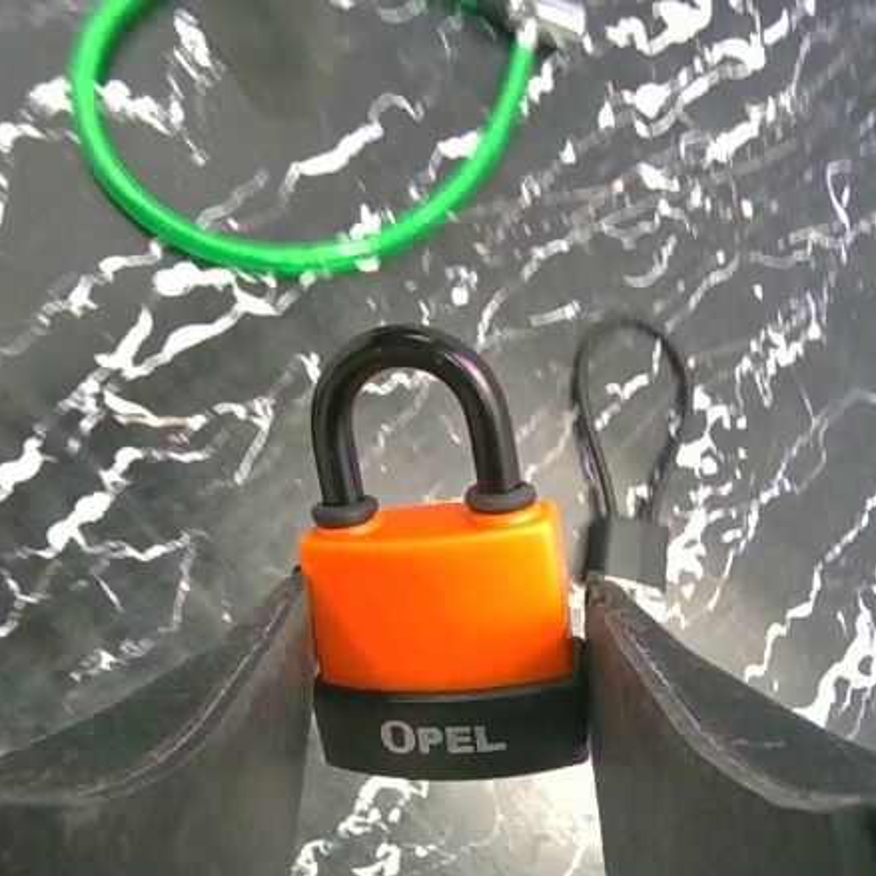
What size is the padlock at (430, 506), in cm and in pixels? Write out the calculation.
Actual size ≈ 7.1 cm
Edges: (413, 328), (458, 778)
Size in the image = √((458 − 413)² + (778 − 328)²) = 452 px
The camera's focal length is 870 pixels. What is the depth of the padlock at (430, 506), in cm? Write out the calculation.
Distance = focal length × actual size / size in the image = 870 × 7.1 / 452 = 13.7 cm
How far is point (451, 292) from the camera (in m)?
0.420
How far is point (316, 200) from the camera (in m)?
0.417
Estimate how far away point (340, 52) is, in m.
0.438
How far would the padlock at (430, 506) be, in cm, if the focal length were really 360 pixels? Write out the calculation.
Distance = focal length × actual size / size in the image = 360 × 7.1 / 452 = 5.7 cm
